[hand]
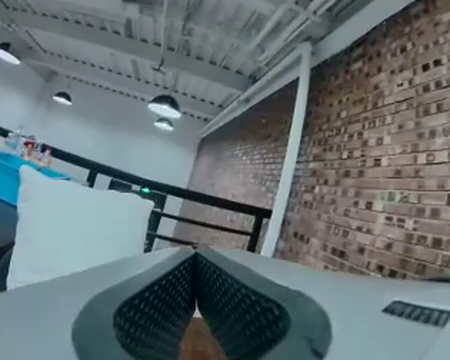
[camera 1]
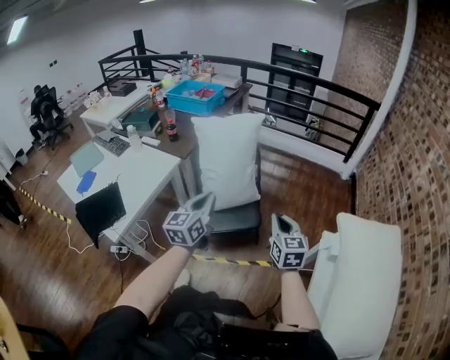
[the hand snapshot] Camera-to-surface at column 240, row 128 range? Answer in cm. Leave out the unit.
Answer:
347
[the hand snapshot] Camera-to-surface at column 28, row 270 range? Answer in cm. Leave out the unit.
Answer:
36
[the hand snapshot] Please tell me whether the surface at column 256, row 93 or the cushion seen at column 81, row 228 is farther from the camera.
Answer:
surface at column 256, row 93
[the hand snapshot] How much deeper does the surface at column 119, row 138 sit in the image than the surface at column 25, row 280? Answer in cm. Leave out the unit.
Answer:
403
